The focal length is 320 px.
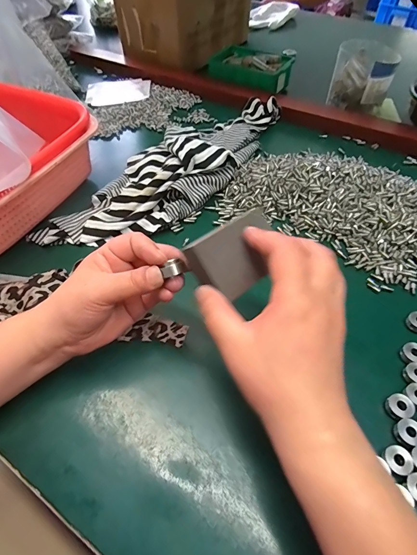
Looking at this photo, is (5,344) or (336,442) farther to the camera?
(5,344)

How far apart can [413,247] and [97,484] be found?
39.5 centimetres

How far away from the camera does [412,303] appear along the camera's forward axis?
0.338 meters

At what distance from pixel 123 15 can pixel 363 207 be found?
62.5cm

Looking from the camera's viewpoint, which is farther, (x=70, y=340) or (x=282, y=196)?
(x=282, y=196)

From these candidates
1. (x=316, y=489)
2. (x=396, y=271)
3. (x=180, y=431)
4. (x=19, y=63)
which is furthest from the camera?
(x=19, y=63)

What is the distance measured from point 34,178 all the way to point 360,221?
1.247ft

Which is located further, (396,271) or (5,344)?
(396,271)

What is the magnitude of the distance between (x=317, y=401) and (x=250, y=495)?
11.0cm

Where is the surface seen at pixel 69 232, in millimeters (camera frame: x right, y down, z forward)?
(-169, -55, 393)

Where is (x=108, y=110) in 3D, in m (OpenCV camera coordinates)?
(-0.182, -0.305, 0.590)

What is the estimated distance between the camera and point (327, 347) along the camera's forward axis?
19.1 cm

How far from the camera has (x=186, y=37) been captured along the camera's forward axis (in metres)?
0.622

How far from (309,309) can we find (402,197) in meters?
0.318

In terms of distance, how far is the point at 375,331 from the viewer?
32.6 centimetres

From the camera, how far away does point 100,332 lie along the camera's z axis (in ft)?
0.882

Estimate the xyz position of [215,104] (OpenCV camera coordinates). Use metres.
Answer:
(0.014, -0.329, 0.614)

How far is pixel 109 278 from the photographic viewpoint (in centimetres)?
24.5

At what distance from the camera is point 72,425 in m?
0.266

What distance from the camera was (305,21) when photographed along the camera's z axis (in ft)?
2.902

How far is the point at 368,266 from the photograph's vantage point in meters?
0.367

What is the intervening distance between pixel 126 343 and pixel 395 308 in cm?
27.6

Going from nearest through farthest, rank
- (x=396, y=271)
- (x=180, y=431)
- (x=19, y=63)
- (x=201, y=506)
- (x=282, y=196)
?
(x=201, y=506), (x=180, y=431), (x=396, y=271), (x=282, y=196), (x=19, y=63)
